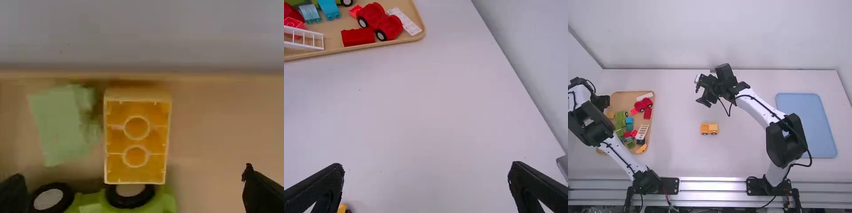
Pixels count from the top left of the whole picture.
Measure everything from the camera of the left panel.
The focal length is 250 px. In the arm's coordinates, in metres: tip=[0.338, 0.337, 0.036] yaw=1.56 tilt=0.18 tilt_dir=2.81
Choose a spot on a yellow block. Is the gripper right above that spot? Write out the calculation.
Yellow block: at (136, 135)
Where the gripper would land: (132, 145)
Error right in the picture ≈ 0.002 m
Error up in the picture ≈ 0.006 m
Picture right, in the arm's axes = (cos(yaw), sin(yaw)) = (cos(1.56), sin(1.56)) = (0.011, 1.000)
Picture up, in the arm's axes = (-sin(yaw), cos(yaw)) = (-1.000, 0.011)
Move = error right · picture right + error up · picture up = 0.002 · (0.011, 1.000) + 0.006 · (-1.000, 0.011) = (-0.006, 0.002) m
New position = tip + move = (0.338, 0.337) + (-0.006, 0.002) = (0.332, 0.339) m
Length of the move = √((-0.006)² + 0.002²) = 0.006 m
Lined up (within 0.02 m)? 0.006 < 0.02, so yes
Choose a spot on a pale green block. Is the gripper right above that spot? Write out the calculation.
Pale green block: at (61, 123)
Where the gripper would land: (132, 145)
Error right in the picture ≈ -0.037 m
Error up in the picture ≈ 0.011 m
Picture right, in the arm's axes = (cos(yaw), sin(yaw)) = (cos(1.56), sin(1.56)) = (0.011, 1.000)
Picture up, in the arm's axes = (-sin(yaw), cos(yaw)) = (-1.000, 0.011)
Move = error right · picture right + error up · picture up = -0.037 · (0.011, 1.000) + 0.011 · (-1.000, 0.011) = (-0.011, -0.037) m
New position = tip + move = (0.338, 0.337) + (-0.011, -0.037) = (0.327, 0.300) m
Length of the move = √((-0.011)² + (-0.037)²) = 0.039 m
Lined up (within 0.02 m)? 0.039 ≥ 0.02, so no
